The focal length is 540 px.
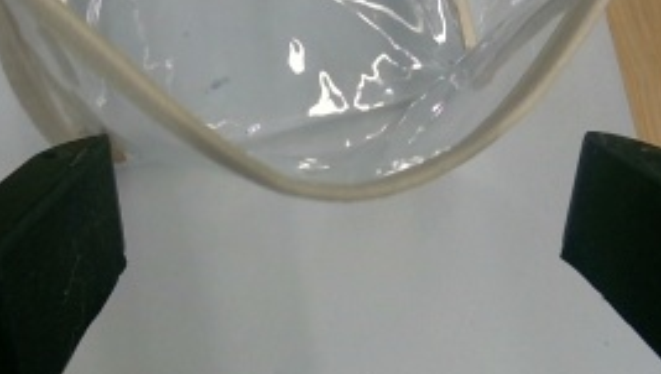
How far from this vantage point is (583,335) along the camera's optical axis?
1.094 ft

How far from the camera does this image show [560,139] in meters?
0.338

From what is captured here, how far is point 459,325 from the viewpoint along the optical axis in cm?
32.7

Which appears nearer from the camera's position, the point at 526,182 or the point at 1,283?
the point at 1,283

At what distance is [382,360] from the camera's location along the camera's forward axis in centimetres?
32.1

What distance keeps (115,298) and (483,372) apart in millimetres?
221

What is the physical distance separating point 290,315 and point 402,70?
162 mm

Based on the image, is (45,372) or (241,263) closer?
(45,372)

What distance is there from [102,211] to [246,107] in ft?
0.778

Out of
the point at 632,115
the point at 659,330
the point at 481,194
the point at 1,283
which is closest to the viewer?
the point at 1,283

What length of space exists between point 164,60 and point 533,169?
0.234 meters

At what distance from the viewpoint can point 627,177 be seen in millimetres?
88

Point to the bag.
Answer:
[328,184]

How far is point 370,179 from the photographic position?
32.5cm

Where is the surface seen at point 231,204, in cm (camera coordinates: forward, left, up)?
(31.7, 5.9, -1.0)

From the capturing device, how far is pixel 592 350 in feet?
1.095

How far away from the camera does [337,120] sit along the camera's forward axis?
32.6 cm

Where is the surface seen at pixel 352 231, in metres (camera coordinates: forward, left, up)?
(0.323, -0.013, -0.026)
